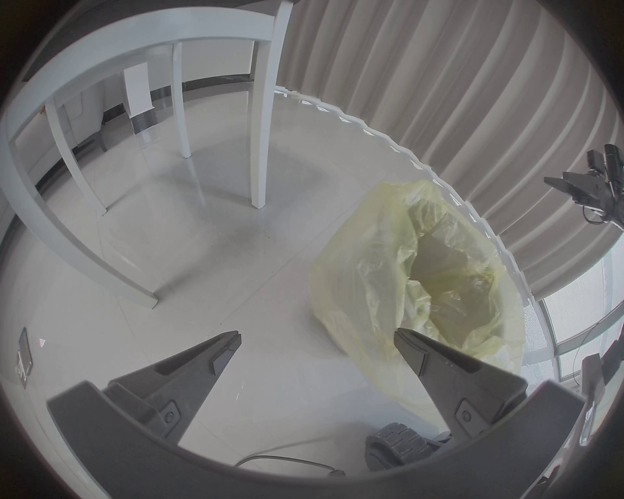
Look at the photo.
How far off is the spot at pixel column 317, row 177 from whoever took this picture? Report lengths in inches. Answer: It's 21.9 inches away.
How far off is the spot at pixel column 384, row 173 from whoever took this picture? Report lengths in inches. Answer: It's 28.2 inches away.
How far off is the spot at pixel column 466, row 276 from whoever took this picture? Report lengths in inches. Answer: It's 8.1 inches away.
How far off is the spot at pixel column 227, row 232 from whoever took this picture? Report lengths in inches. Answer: It's 14.5 inches away.
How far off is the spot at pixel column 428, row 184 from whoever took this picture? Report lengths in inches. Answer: It's 7.8 inches away.
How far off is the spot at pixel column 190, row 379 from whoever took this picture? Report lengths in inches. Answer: It's 1.9 inches away.
